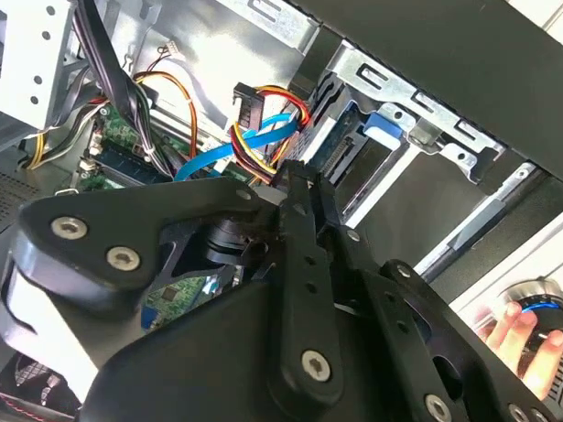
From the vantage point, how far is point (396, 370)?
71 millimetres

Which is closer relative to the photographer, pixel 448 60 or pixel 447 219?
pixel 448 60

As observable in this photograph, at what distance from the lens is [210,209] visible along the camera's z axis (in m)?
0.098

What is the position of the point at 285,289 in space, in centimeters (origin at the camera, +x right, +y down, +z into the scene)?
(0.1, 1.7, 7.7)

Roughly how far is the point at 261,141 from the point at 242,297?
15.1 cm

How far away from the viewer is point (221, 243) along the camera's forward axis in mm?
108

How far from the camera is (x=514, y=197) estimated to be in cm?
15.9

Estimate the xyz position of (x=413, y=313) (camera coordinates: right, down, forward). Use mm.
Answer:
(38, 30, 106)

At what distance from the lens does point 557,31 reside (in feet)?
0.901

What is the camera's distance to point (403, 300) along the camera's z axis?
94 mm

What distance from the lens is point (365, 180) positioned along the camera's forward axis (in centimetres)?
18.0

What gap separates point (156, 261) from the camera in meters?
0.073

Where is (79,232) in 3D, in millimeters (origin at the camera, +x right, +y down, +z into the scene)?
(-39, 4, 69)

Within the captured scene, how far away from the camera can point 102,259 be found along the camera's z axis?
2.62 inches

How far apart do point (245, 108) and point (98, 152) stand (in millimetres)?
195

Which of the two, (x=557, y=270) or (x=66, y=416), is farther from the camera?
(x=557, y=270)

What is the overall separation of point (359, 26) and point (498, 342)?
0.393m

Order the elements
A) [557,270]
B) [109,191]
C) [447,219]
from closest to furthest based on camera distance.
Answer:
[109,191], [447,219], [557,270]

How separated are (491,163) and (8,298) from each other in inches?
6.72

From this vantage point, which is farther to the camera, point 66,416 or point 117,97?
point 66,416

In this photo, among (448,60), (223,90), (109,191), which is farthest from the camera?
(223,90)

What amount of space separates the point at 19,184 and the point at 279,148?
0.786 feet

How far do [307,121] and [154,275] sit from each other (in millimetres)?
170
